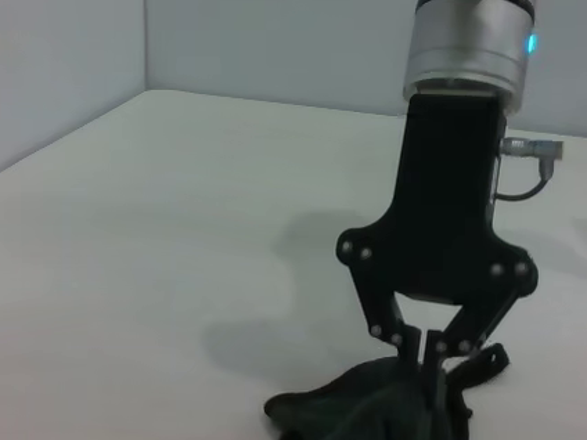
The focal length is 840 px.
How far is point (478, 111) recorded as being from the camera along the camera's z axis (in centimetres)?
36.5

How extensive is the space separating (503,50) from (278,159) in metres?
0.418

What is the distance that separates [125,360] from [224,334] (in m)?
0.062

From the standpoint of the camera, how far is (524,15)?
14.87 inches

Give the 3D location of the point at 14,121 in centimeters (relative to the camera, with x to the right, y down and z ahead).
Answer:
(-23.8, -8.4, 70.9)

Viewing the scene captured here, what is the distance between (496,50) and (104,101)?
57.2cm

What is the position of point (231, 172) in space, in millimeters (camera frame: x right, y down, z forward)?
(-54, -42, 735)

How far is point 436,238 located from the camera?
14.61 inches

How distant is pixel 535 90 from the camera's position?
87.6 centimetres

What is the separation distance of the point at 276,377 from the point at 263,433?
0.160ft

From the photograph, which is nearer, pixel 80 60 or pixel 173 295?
pixel 173 295

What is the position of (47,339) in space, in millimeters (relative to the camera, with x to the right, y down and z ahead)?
(-139, 68, 477)

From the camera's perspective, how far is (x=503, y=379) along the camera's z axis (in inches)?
18.72

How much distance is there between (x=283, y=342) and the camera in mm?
492

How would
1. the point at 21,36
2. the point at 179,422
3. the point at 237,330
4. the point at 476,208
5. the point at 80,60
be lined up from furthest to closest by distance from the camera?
the point at 80,60
the point at 21,36
the point at 237,330
the point at 179,422
the point at 476,208

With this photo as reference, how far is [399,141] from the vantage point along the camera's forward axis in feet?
2.761

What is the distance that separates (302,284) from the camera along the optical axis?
55.9 cm

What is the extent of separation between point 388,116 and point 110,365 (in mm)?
537

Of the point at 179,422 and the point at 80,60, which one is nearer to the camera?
the point at 179,422

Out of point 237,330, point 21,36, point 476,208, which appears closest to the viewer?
point 476,208

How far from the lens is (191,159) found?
2.485 feet

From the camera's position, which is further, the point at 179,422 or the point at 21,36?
the point at 21,36

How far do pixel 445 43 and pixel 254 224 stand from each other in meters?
0.295
